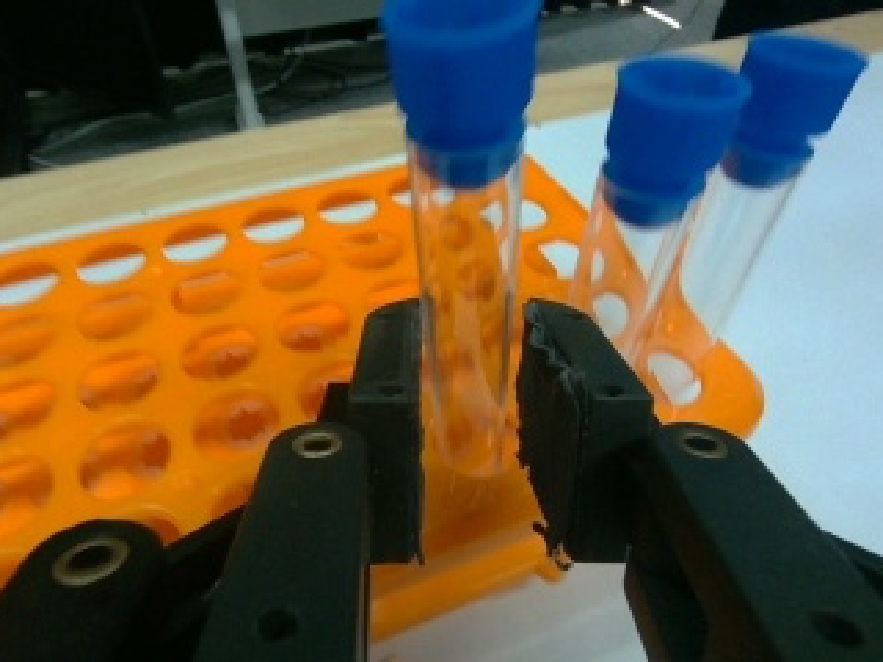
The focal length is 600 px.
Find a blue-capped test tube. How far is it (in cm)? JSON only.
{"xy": [459, 39], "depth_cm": 5.7}
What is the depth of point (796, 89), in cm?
8.5
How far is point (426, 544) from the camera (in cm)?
11.1
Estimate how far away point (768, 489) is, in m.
0.062
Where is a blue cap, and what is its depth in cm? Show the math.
Location: (677, 92)
Opposite edges: (653, 225), (688, 60)
Span in the image = √((688 − 653)² + (225 − 60)²) = 169 px
Actual span ≈ 2.2 cm
Depth = focal length × actual span ÷ span in the image = 600 × 2.2 ÷ 169 = 7.8 cm
